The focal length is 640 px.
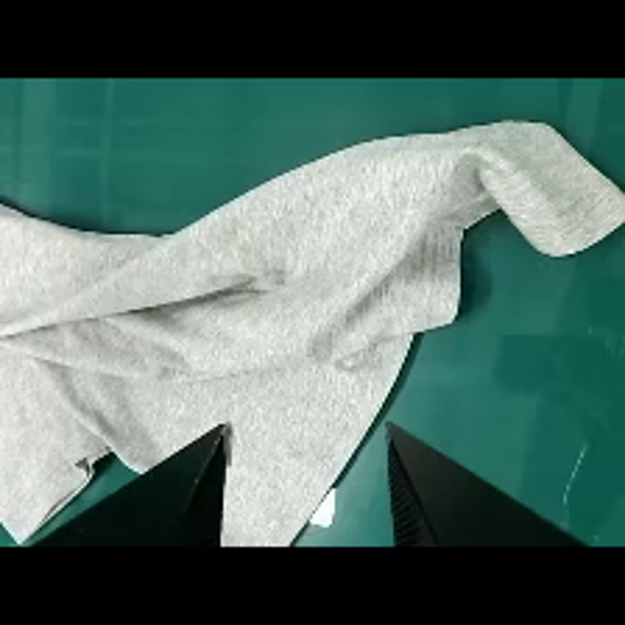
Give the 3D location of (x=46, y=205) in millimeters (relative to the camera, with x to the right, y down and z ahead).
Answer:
(-179, -113, 508)

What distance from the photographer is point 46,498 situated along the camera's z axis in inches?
20.36

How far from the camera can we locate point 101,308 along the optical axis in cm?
47.6

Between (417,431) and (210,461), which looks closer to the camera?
(210,461)

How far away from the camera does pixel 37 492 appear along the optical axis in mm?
521

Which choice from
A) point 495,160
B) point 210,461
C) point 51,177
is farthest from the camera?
point 51,177

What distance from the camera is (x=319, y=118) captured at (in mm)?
415

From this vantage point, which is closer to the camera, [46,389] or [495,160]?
[495,160]

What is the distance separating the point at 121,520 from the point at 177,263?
0.34 meters

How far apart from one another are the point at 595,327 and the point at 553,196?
0.08m

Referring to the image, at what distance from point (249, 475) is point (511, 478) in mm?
171

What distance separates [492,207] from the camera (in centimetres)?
36.7

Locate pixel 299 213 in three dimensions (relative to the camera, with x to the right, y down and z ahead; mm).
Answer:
(18, -83, 395)

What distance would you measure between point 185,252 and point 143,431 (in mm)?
140

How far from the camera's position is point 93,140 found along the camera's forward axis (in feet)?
1.59

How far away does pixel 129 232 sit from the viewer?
0.48m

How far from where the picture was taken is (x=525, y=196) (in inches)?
13.05

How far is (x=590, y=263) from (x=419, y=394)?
123mm

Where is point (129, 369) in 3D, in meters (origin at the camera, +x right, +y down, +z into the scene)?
(-0.105, 0.017, 0.476)

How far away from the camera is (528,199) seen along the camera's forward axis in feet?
1.09

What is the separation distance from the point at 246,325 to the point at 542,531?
332 millimetres

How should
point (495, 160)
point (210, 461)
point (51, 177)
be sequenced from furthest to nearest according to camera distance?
point (51, 177) > point (495, 160) > point (210, 461)

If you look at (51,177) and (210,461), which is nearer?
(210,461)
